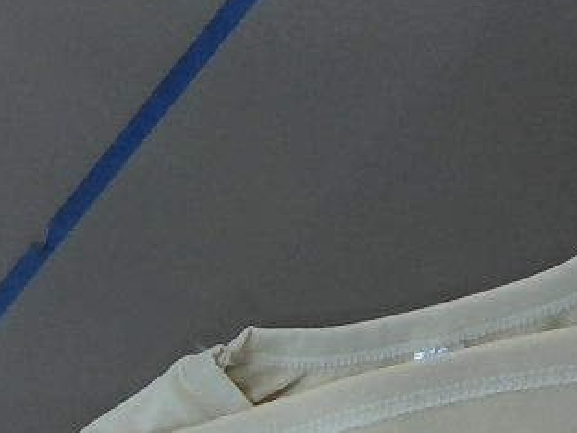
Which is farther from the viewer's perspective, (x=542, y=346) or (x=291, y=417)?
(x=291, y=417)

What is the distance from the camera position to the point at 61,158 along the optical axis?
375 millimetres

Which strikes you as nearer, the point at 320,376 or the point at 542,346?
the point at 542,346

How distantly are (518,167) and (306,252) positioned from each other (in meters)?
0.09

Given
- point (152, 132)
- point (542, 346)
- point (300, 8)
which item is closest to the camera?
point (542, 346)

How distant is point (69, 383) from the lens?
0.39 meters

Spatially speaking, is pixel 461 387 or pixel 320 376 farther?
pixel 320 376

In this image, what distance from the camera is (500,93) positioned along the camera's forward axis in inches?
12.27

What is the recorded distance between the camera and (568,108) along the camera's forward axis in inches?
11.94

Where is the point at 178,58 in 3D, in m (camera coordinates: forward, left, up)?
(0.354, 0.045, 0.065)

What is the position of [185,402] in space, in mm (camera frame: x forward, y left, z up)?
(359, 40, -74)

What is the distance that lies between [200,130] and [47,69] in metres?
0.07

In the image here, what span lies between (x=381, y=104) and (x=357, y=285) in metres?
0.07

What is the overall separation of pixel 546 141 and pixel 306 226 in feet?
0.33

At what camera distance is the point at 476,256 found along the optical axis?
1.051 feet

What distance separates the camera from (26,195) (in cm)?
38.2

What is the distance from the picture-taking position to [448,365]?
1.023ft

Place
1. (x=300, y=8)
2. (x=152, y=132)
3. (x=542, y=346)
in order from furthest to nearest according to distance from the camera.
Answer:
(x=152, y=132)
(x=300, y=8)
(x=542, y=346)

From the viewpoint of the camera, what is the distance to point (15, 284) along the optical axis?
389 mm

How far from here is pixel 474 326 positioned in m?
0.32

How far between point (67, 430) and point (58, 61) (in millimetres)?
157

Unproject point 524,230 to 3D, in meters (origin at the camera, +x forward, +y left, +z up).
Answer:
(0.313, -0.088, -0.005)

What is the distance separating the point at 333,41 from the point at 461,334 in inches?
4.81
